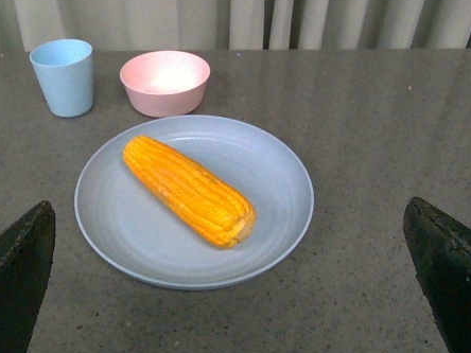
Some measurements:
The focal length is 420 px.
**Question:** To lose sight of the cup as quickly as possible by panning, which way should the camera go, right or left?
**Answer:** Right.

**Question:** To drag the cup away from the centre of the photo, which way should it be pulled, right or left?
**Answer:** Left.

